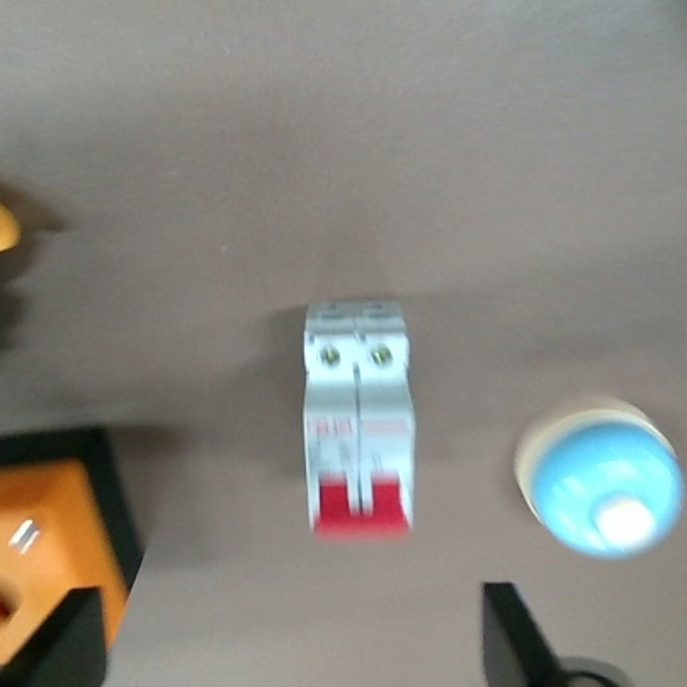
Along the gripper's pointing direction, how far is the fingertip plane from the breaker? Still 0.06 metres.
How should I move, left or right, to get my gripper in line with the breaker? Right.
